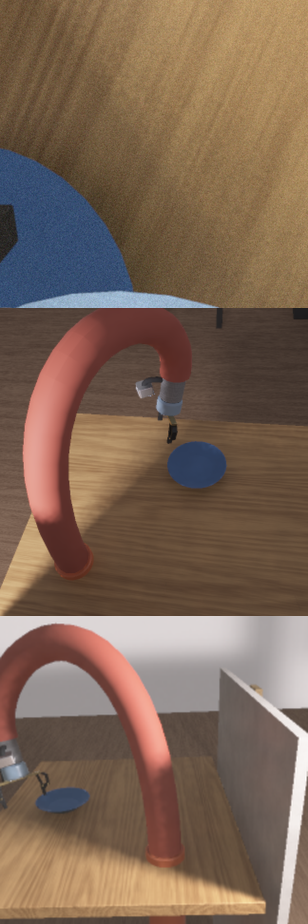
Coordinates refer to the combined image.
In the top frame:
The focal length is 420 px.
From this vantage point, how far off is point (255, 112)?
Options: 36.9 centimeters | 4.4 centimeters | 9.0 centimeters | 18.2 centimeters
18.2 centimeters
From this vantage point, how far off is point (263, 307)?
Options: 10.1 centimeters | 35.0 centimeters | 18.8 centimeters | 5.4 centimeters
18.8 centimeters
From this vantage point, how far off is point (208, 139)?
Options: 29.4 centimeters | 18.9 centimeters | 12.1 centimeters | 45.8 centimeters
18.9 centimeters
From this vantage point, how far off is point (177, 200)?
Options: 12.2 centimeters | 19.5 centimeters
19.5 centimeters
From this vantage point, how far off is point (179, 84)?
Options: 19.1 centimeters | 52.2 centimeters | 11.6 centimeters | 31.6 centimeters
19.1 centimeters
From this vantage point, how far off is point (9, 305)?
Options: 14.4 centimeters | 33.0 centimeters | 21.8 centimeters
21.8 centimeters
